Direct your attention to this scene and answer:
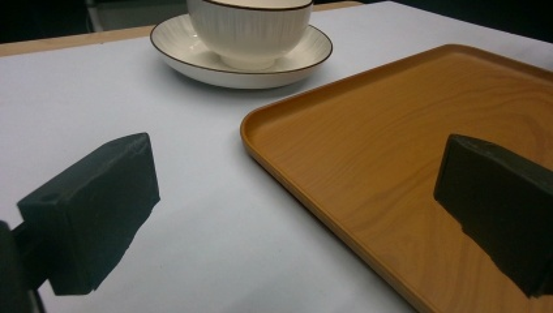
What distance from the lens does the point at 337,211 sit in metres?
0.16

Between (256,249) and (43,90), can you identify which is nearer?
(256,249)

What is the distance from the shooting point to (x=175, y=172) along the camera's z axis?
0.561ft

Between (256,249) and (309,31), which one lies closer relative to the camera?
(256,249)

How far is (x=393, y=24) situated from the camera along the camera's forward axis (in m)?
0.49

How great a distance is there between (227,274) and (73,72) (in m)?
0.25

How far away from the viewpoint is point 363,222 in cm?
15.4

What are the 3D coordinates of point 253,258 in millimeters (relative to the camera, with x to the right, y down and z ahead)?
(-11, 48, 134)

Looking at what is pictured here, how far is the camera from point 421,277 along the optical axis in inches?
5.23

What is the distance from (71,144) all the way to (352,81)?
0.23 m

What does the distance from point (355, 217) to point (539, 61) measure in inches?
17.58

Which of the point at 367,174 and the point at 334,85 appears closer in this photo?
the point at 367,174

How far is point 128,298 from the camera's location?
0.12m

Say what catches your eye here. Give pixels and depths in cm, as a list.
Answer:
- bowl [251,30]: 22.5 cm

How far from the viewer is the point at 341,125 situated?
226mm

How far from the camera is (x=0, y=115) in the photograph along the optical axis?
0.20 metres

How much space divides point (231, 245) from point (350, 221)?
0.212ft

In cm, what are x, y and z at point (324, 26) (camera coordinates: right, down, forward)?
(7.4, -20.4, 44.2)
